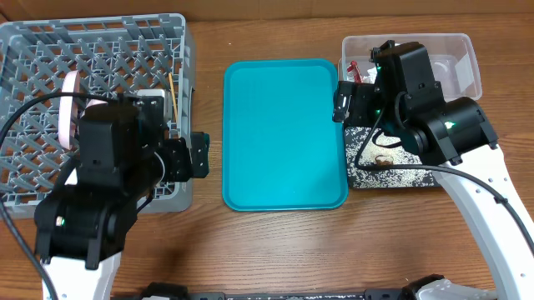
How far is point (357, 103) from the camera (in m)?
0.59
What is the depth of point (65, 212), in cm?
36.8
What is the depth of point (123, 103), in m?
0.45
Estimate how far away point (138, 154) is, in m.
0.44
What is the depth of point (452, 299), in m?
0.56
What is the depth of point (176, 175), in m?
0.54
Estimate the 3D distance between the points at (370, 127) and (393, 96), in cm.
11.6
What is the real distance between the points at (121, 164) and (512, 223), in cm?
42.3
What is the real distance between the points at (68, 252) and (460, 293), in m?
0.53
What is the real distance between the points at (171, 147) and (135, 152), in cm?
9.0
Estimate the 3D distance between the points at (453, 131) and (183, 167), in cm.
34.2
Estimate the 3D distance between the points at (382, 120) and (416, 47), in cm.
11.8
